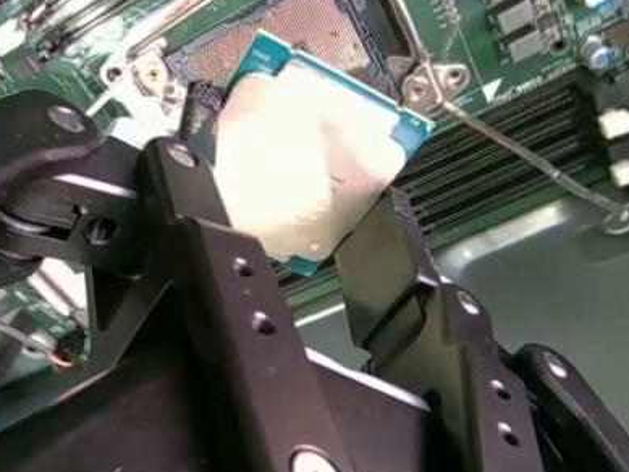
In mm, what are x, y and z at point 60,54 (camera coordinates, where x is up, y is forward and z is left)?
(58, 193, 80)

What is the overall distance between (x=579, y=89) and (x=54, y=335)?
238 mm

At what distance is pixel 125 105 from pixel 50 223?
0.372 ft

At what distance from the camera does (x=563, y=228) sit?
0.240 meters

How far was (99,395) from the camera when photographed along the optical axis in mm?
66

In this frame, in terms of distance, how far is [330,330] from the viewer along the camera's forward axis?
252 millimetres

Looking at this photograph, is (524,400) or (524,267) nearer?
(524,400)

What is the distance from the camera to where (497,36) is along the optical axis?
0.670ft

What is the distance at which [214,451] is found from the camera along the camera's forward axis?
6.8cm

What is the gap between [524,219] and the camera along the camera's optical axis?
248 mm

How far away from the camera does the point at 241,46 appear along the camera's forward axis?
19.6cm

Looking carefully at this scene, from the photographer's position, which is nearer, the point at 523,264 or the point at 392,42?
the point at 392,42

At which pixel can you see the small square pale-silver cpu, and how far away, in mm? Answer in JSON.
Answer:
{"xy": [312, 168], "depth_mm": 147}

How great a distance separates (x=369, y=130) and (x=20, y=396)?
25.1 centimetres

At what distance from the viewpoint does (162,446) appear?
6.5 cm

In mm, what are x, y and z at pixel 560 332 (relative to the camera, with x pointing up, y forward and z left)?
(-30, 209, -76)
